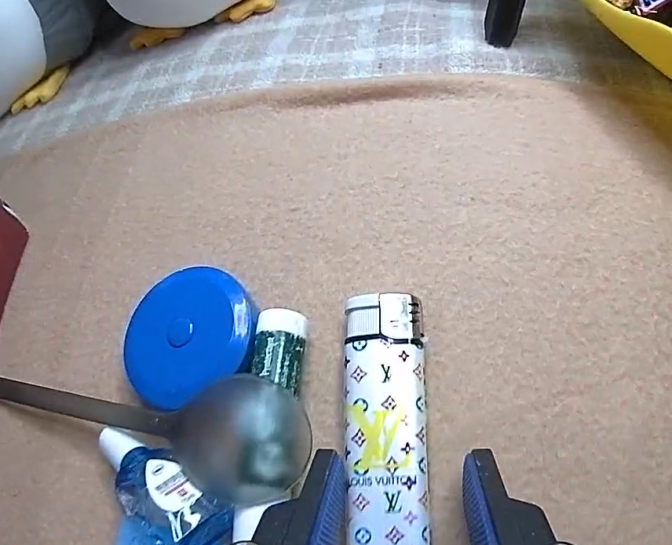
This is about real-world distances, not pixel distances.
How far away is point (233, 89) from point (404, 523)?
212 millimetres

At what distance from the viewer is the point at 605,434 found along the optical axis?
0.380 feet

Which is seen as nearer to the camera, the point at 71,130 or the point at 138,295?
the point at 138,295

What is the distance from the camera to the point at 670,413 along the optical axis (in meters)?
0.11

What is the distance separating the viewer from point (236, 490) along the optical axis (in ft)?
0.39

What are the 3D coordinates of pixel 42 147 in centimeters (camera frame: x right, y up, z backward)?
(-19.1, 8.6, -26.6)

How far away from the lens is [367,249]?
0.16 m

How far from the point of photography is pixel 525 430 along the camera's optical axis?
12.3cm

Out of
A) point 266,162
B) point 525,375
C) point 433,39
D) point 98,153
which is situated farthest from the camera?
point 98,153

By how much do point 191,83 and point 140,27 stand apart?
12.9 centimetres

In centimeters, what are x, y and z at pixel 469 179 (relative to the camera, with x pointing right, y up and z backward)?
(4.7, 3.5, -16.9)

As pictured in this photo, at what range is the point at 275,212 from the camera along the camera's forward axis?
182 mm

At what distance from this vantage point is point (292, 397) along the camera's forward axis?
5.08 inches

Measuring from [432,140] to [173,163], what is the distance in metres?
0.12

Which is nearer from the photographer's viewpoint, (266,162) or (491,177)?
(491,177)

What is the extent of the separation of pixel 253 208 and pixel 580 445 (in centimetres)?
14.2

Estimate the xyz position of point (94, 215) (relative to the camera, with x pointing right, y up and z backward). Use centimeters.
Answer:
(-11.6, 3.0, -21.2)

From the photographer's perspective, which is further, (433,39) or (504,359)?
(433,39)

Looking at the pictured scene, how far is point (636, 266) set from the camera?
138 mm

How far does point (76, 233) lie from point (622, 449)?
0.782 feet

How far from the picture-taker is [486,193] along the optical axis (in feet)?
0.54

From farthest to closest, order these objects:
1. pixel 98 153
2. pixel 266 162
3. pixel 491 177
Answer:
pixel 98 153, pixel 266 162, pixel 491 177

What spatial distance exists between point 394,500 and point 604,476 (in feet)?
0.20
